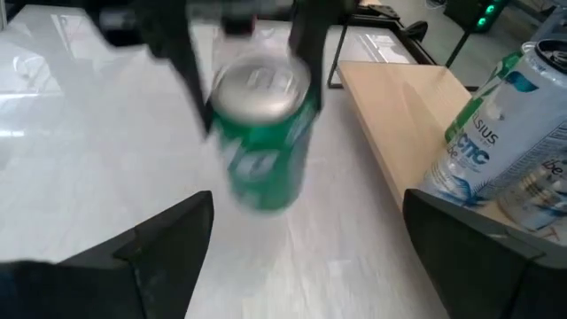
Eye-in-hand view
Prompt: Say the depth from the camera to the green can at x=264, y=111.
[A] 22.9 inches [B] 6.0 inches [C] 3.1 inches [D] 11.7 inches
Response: [B] 6.0 inches

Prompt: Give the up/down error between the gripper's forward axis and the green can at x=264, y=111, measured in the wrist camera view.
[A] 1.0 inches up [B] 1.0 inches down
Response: [A] 1.0 inches up

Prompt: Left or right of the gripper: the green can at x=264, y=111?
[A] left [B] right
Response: [A] left

